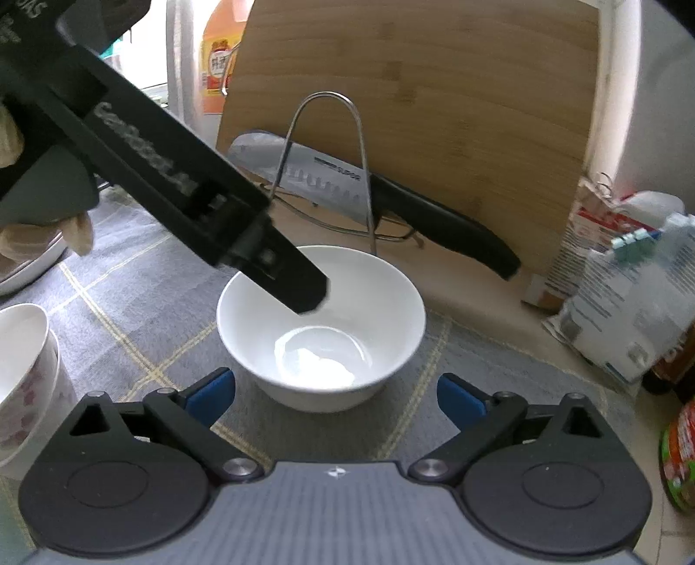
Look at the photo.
Q: Depth to the spot at pixel (482, 518), please.
A: 3.9 cm
Q: Depth to the spot at pixel (181, 370), please.
A: 19.3 cm
Q: Depth to the spot at pixel (441, 241), please.
A: 22.0 cm
Q: Depth to the spot at pixel (452, 62), please.
A: 19.1 cm
Q: Depth to the spot at pixel (296, 284), please.
A: 11.9 cm
Q: Depth to the spot at pixel (209, 121), please.
A: 40.0 cm
Q: Now find how far the spot at pixel (181, 370) is from the spot at pixel (362, 427).
A: 12.1 cm
